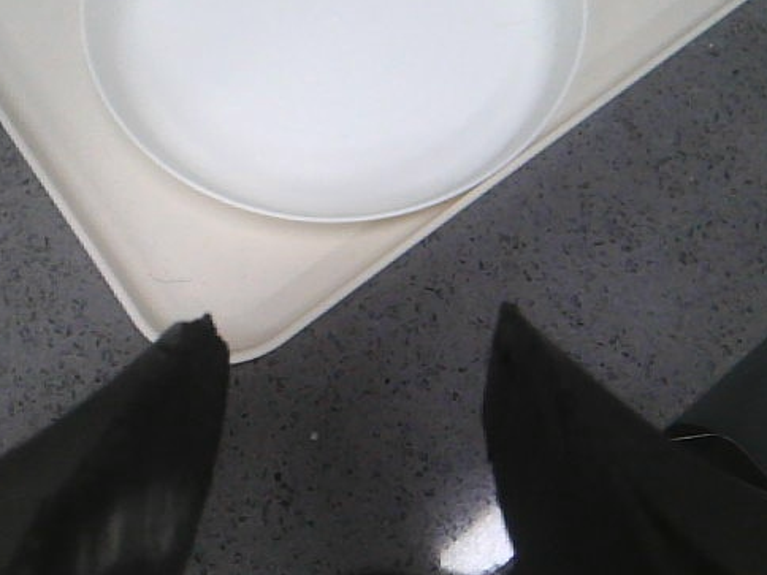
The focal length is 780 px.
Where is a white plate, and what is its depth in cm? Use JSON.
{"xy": [328, 37], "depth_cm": 30.5}
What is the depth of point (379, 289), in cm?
26.9
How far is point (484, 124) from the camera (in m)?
0.29
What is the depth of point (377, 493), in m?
0.24
